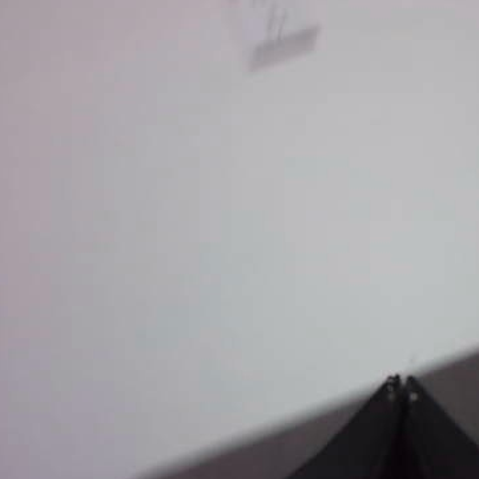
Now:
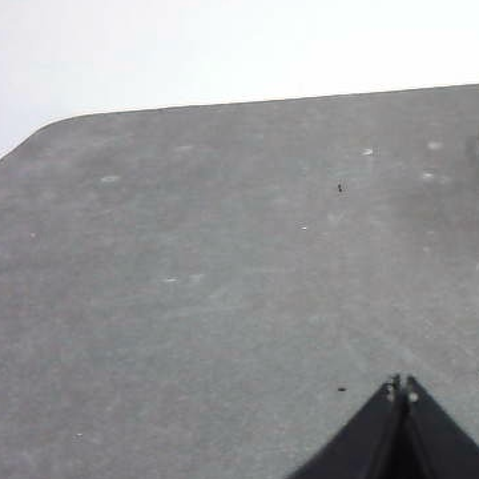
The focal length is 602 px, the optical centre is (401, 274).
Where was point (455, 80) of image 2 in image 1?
[463, 347]
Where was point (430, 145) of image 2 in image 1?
hidden
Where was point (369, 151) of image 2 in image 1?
hidden
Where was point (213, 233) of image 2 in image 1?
out of view
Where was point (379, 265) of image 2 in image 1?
out of view
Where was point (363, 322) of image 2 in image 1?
out of view
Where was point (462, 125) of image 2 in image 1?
out of view
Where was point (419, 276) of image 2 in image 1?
out of view
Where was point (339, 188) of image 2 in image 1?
out of view
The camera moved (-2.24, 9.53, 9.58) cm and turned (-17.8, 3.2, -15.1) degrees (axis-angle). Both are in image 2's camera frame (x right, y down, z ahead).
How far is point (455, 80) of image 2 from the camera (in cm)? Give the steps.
Same point in image 1: (463, 347)
Lens distortion: small
Corrected for the turn = (463, 347) rotated by (17.8, -3.2, 15.1) degrees = (433, 170)
Shift in y = 170 - 80 = 90 px
Pixels from centre = 170 - 274 = -104 px
Depth = (focal length × move down - pixels from centre × move ahead) / shift = (602 × 9.53 - (-104) × 9.58) / 90 = (5737.06 - (-996.32)) / 90 = 6733.38 / 90 = 74.8 cm
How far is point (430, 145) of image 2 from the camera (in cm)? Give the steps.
Same point in image 1: hidden, so can't triangulate
Estimated depth ≈ 58.3 cm
